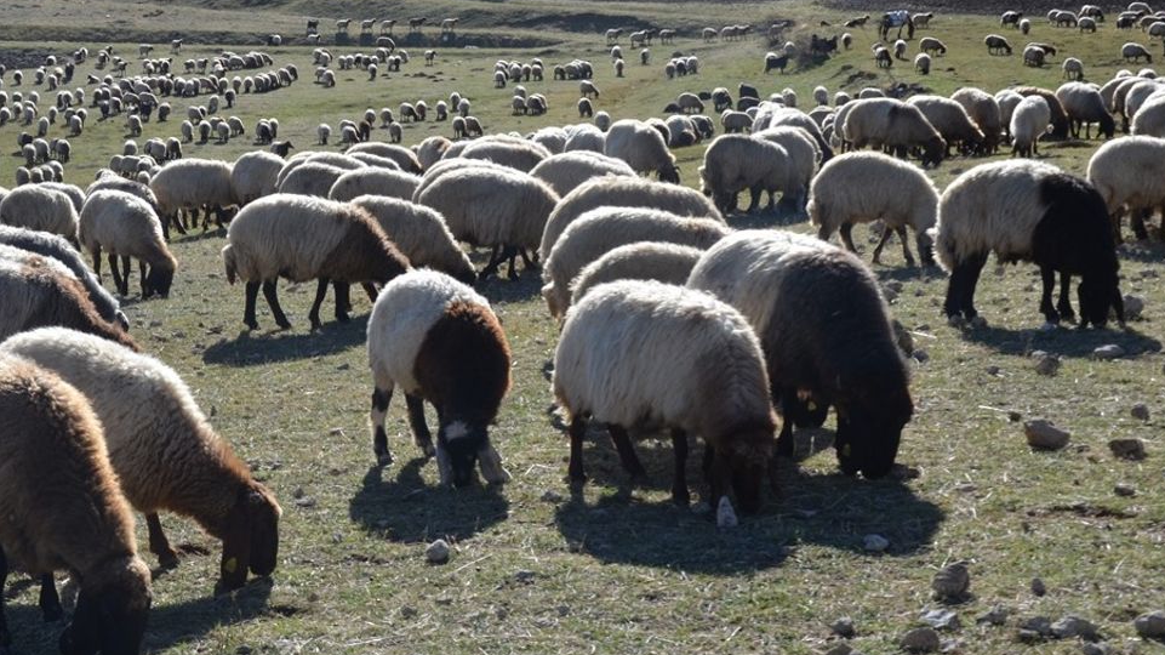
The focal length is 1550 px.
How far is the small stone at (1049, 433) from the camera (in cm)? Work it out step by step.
Opposite edges: (1023, 435), (1070, 435)
Physical size ≈ 31.8 cm
Apparent size = 1070 - 1023 = 47 px
Depth = focal length * physical size / apparent size = 1550 * 31.8 / 47 = 1048.7 cm
